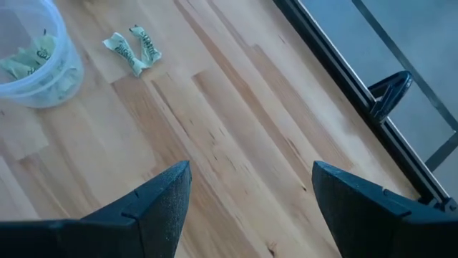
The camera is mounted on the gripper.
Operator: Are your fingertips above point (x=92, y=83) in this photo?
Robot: No.
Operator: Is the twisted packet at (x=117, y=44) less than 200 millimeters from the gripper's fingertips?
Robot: No.
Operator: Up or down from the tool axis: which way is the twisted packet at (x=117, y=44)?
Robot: Up.
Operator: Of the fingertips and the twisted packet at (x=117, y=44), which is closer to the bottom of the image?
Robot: The fingertips.
